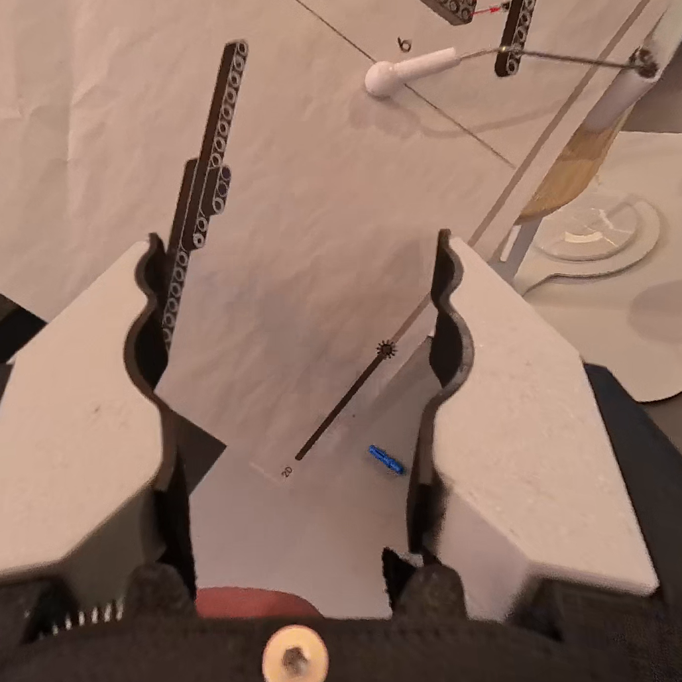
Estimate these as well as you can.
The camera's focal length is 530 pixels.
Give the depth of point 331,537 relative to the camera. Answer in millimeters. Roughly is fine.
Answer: 306
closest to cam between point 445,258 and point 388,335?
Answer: point 445,258
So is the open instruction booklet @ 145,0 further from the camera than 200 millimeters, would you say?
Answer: no
